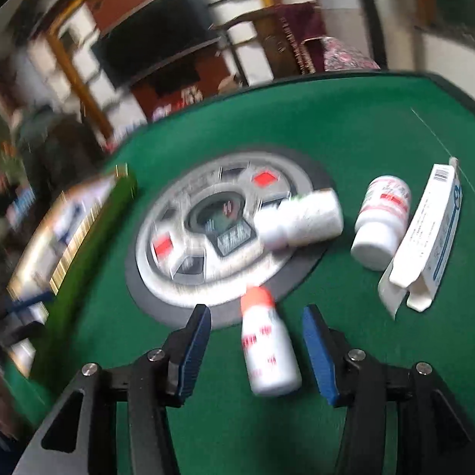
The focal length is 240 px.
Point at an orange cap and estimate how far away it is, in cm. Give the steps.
Location: (255, 295)
Opposite edges: (241, 302), (271, 294)
Span in the image = sqrt((271 - 241)^2 + (302 - 294)^2) = 31 px
True span: about 1.9 cm
Depth = focal length * true span / span in the image = 240 * 1.9 / 31 = 14.7 cm
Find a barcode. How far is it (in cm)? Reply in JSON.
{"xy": [441, 174], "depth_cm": 13.5}
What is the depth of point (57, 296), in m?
0.190
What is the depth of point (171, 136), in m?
0.422
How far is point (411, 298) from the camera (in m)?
0.122
